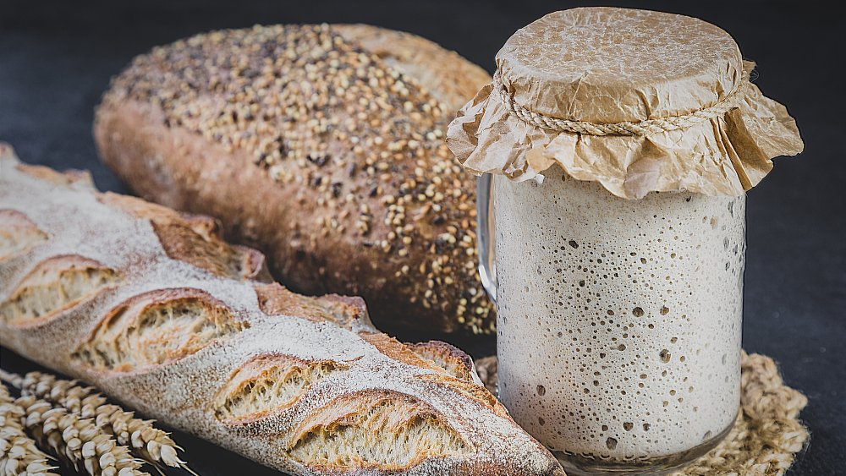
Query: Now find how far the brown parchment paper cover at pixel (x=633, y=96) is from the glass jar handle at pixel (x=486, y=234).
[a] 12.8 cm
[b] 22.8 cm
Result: a
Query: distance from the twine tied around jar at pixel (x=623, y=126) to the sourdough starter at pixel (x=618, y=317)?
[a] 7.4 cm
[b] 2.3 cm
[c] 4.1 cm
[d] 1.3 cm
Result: a
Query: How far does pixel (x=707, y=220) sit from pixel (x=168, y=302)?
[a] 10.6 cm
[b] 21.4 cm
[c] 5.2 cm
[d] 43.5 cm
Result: b
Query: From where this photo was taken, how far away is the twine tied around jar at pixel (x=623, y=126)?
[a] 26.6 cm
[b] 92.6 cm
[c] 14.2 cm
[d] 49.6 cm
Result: d
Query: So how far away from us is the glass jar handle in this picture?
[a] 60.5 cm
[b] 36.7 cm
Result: a
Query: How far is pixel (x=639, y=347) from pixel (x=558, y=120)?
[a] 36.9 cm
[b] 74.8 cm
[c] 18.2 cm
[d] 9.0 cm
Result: d
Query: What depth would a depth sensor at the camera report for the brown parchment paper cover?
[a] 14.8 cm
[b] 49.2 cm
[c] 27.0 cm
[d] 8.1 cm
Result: b
